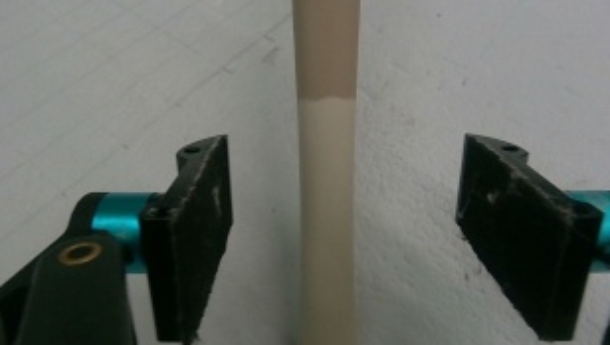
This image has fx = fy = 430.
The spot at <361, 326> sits 112 millimeters from the camera.
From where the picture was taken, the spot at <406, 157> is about 141 millimeters away.
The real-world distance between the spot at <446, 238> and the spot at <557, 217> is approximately 58 millimeters.
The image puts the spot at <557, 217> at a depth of 69 millimeters.
